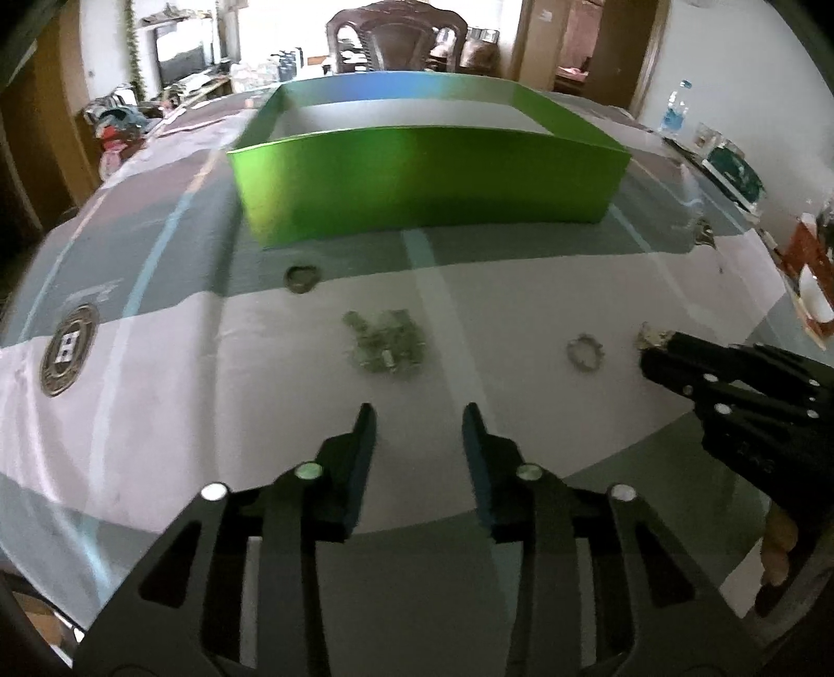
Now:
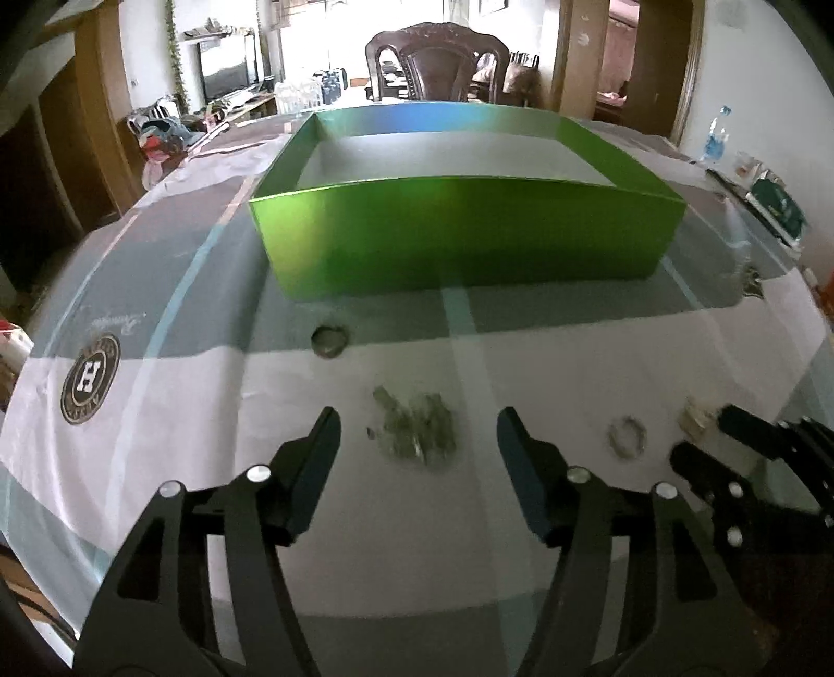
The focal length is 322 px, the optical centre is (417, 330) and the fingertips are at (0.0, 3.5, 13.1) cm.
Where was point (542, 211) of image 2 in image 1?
[493, 157]
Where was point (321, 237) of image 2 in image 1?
[295, 183]
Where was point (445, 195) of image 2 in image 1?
[405, 143]
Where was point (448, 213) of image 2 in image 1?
[407, 161]
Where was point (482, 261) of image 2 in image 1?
[441, 205]
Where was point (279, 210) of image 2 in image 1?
[256, 159]
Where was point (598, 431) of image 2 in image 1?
[557, 347]
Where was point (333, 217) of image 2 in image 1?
[305, 165]
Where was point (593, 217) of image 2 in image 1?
[540, 163]
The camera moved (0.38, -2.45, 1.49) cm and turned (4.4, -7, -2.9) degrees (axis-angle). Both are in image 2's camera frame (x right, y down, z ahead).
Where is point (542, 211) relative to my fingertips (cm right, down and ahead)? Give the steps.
In image 1: (493, 157)
Lens distortion: too large to triangulate
Estimated depth ≈ 15.5 cm
Right of the camera ≈ 6.8 cm
Down from the camera ≈ -6.4 cm
From the fingertips = (right, down, depth) - fingertips = (6.8, -6.4, 15.5) - (0.0, 3.5, 13.1) = (6.8, -9.9, 2.4) cm
Would the fingertips close on that exact spot? no
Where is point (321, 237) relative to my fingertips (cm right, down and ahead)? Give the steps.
In image 1: (295, 183)
Lens distortion: too large to triangulate
Estimated depth ≈ 15.4 cm
Right of the camera ≈ -4.9 cm
Down from the camera ≈ -4.7 cm
From the fingertips = (right, down, depth) - fingertips = (-4.9, -4.7, 15.4) - (0.0, 3.5, 13.1) = (-4.9, -8.2, 2.3) cm
Would the fingertips close on that exact spot? no
